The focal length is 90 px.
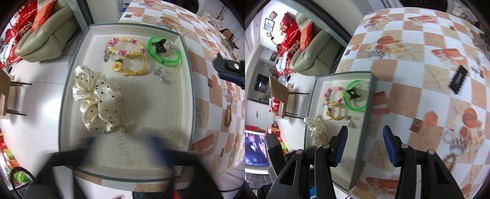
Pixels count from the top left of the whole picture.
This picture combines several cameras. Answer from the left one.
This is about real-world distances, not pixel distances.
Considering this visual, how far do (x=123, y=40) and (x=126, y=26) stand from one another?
0.125 feet

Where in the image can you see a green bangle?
(163, 53)

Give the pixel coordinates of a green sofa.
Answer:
(46, 35)

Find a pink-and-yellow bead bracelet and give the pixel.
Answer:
(125, 47)

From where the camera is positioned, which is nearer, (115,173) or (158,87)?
(115,173)

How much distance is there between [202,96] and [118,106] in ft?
0.602

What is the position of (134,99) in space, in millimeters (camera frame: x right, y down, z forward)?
(19, -8, 153)

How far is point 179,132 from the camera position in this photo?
0.475 ft

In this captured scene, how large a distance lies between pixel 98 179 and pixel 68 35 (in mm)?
1099

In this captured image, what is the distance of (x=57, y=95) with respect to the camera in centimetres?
76.9

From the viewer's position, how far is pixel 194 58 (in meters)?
0.169

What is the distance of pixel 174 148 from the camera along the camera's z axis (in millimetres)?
140

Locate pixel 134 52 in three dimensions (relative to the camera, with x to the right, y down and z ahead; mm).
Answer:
(19, -93, 149)

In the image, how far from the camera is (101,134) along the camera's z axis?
14.7cm

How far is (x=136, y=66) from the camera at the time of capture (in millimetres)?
161

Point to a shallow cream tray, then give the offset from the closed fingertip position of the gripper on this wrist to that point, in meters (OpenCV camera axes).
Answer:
(185, 95), offset (0.113, -0.052, 0.014)

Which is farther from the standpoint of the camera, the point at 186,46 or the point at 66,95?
the point at 186,46

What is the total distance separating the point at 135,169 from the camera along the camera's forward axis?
138 millimetres

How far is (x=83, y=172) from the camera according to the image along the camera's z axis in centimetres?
11.2

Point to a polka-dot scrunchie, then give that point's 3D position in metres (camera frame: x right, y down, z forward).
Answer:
[96,101], at (-0.037, -0.005, 0.127)

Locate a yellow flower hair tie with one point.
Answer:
(130, 67)

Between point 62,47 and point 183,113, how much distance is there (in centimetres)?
101.6

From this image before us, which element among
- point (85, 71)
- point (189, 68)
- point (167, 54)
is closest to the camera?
point (85, 71)
